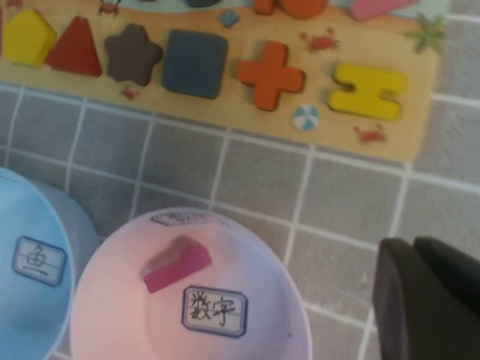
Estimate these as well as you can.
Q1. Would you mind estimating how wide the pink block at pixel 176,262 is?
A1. 2.0cm

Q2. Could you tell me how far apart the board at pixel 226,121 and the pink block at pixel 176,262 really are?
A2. 8.6cm

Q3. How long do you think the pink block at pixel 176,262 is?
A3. 4.1cm

